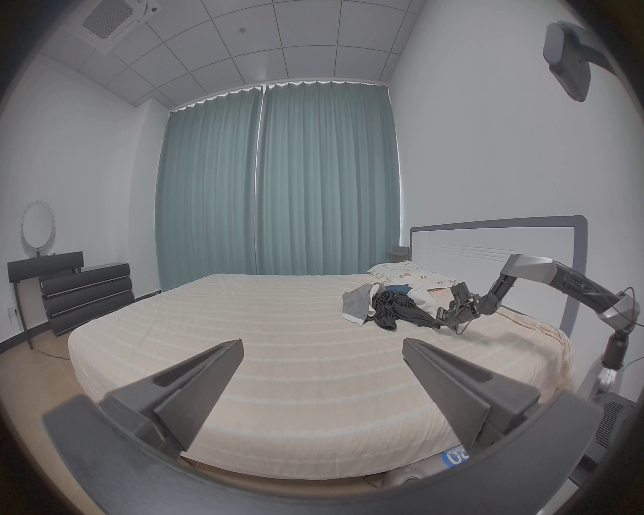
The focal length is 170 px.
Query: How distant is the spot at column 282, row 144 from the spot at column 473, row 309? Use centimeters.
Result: 226 cm.
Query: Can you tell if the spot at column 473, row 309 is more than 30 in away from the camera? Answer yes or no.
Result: No.
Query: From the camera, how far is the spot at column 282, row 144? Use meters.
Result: 1.83 m.
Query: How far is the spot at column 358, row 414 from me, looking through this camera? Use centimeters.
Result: 28 cm.
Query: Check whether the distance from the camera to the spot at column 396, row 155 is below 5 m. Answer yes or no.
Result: Yes.
